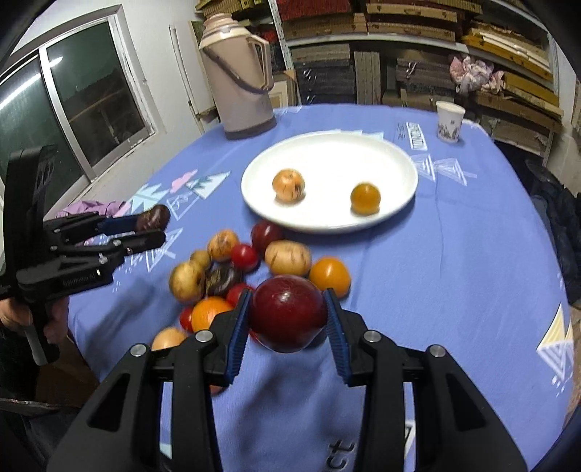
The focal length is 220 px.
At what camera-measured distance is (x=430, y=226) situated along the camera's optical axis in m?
0.236

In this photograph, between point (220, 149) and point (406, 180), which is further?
point (220, 149)

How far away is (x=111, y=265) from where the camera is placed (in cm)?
12.4

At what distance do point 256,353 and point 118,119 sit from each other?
1657mm

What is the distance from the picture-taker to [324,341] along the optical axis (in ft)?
0.587

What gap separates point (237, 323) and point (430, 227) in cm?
25.2

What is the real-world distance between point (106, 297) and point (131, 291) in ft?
0.218

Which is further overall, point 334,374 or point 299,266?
point 299,266

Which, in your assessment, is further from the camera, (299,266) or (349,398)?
(299,266)

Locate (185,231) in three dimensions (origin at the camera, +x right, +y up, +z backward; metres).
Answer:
(-0.163, 0.012, -0.330)

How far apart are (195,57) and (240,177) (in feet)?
5.262

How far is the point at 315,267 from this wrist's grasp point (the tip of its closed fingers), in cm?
7.5

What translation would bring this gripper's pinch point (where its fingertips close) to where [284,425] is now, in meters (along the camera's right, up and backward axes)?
(-0.004, -0.111, -0.002)

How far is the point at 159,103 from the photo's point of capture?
1121 millimetres

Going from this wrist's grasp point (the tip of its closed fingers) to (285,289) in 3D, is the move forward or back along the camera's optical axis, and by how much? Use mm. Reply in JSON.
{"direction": "back", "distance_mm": 25}

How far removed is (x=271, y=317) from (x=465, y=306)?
0.638 ft

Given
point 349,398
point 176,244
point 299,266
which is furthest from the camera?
point 176,244

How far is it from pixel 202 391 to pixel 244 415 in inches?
5.46

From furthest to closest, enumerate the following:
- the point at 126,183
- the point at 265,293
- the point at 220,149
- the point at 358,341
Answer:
the point at 126,183 → the point at 220,149 → the point at 265,293 → the point at 358,341

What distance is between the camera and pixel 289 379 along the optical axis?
0.525ft

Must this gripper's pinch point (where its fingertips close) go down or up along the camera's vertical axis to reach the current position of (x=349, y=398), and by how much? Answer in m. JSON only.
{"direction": "down", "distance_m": 0.089}

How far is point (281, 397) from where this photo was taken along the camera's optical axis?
149mm

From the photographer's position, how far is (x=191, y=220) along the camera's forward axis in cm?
34.6

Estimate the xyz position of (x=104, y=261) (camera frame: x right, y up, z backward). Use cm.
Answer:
(-12.5, -1.5, -11.4)

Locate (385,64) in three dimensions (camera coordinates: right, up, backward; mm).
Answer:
(652, 1166, -1035)

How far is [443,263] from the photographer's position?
19.8 centimetres

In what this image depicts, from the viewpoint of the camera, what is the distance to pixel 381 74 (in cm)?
103.2
